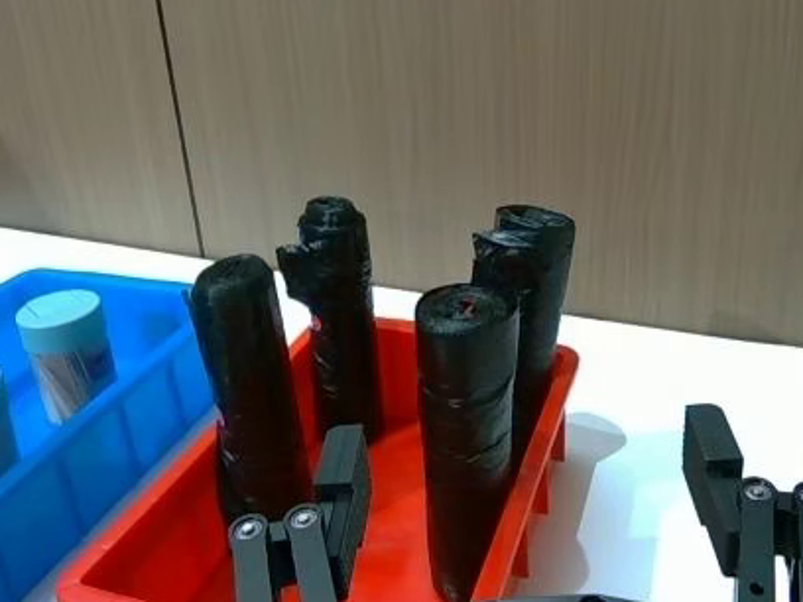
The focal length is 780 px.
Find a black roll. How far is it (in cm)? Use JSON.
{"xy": [465, 323], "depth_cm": 32.5}
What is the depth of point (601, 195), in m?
0.617
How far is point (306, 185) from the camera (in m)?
0.700
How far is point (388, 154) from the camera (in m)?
0.662
